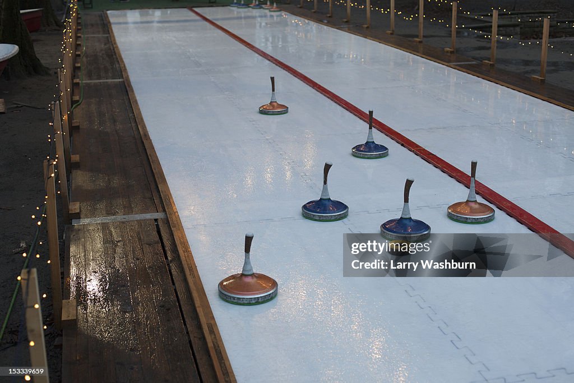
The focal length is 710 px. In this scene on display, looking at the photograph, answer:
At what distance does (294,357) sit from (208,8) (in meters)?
20.8

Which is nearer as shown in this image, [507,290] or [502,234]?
[507,290]

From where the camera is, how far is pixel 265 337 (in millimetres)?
4105

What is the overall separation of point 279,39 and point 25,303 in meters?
14.2

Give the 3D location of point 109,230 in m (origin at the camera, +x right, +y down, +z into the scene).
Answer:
(-1.40, 0.31, 5.61)

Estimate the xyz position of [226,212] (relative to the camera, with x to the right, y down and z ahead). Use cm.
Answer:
(-51, 18, 599)

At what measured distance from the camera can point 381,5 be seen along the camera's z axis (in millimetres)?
26734

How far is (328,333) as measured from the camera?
4.12 metres

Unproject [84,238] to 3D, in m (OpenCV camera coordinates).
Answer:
(-1.56, 0.36, 5.48)

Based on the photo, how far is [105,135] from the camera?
8.41m

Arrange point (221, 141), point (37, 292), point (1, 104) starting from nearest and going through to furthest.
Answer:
point (37, 292) → point (221, 141) → point (1, 104)

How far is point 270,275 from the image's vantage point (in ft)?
15.9

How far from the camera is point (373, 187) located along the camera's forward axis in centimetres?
654

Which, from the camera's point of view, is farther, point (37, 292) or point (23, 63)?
point (23, 63)

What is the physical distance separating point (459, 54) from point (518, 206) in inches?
349

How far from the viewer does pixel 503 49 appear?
15.4 meters

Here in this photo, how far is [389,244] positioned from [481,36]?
543 inches

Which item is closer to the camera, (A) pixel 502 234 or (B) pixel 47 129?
(A) pixel 502 234

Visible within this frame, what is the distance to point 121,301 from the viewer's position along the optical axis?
4496mm

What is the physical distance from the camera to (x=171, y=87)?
11023 mm

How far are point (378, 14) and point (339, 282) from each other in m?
19.2

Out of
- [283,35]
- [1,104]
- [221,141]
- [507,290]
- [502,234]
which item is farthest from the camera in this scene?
[283,35]

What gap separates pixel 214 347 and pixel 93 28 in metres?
15.8
